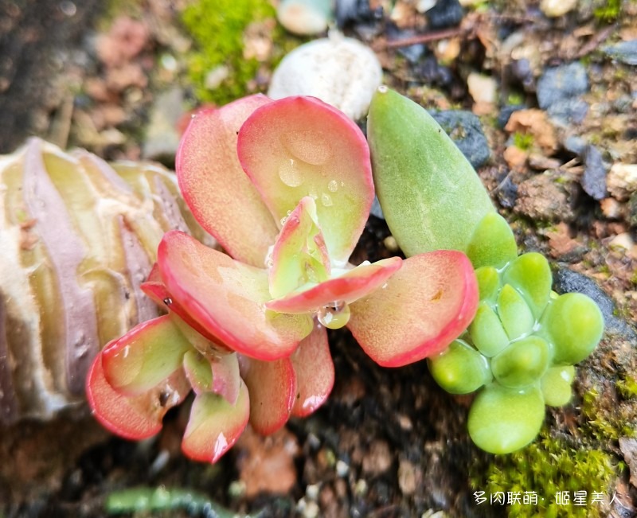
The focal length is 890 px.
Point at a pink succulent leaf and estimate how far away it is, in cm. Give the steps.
Position in the image: (224, 182)
Edge pixels: (205, 111), (245, 262)
Size in pixels = sqrt((245 - 205)^2 + (262 - 111)^2) = 156 px
Real size ≈ 1.7 cm
Depth = focal length * real size / size in pixels = 890 * 1.7 / 156 = 9.7 cm
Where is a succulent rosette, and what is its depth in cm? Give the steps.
Position in the image: (271, 280)
Edge pixels: (147, 436), (367, 146)
Size in pixels = sqrt((367 - 147)^2 + (436 - 146)^2) = 364 px
Real size ≈ 3.8 cm
Depth = focal length * real size / size in pixels = 890 * 3.8 / 364 = 9.3 cm
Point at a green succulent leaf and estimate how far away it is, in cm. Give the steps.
Position in the image: (421, 177)
Edge pixels: (378, 90), (461, 251)
Size in pixels = sqrt((461 - 378)^2 + (251 - 90)^2) = 181 px
Real size ≈ 2.0 cm
Depth = focal length * real size / size in pixels = 890 * 2.0 / 181 = 9.8 cm
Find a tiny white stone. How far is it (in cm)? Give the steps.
Position in the image: (330, 74)
Edge pixels: (275, 71), (381, 76)
Size in pixels = sqrt((381 - 275)^2 + (76 - 71)^2) = 106 px
Real size ≈ 1.5 cm
Depth = focal length * real size / size in pixels = 890 * 1.5 / 106 = 12.6 cm
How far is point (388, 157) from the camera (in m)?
0.097
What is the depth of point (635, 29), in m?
0.119
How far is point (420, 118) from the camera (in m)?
0.097
